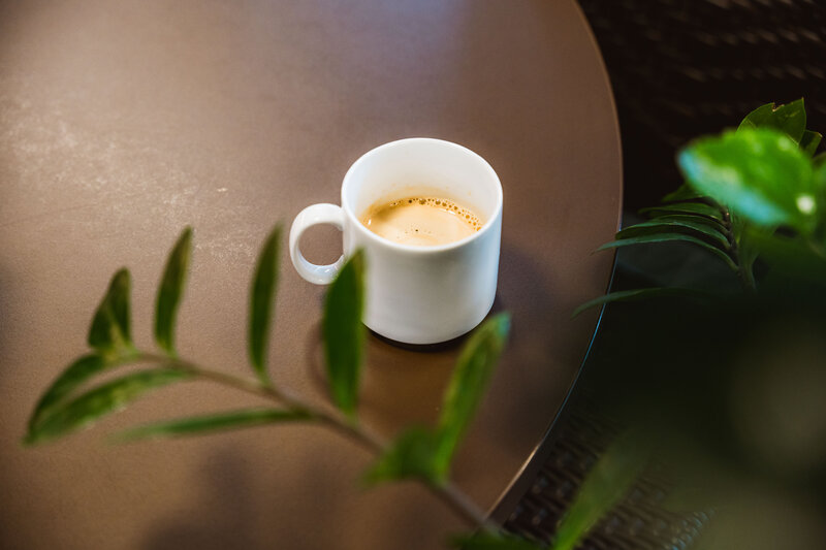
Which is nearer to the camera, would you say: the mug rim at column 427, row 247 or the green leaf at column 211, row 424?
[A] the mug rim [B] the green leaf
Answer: B
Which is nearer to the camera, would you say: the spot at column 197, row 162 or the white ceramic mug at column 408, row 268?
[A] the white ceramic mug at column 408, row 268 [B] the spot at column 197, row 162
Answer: A
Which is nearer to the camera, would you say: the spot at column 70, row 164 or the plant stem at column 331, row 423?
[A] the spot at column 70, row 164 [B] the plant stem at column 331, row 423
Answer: B
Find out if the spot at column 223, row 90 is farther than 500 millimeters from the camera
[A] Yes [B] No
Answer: A
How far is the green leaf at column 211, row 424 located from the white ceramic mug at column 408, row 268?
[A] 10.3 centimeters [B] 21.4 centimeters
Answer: B
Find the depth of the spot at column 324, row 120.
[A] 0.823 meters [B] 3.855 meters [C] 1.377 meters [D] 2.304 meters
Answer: A
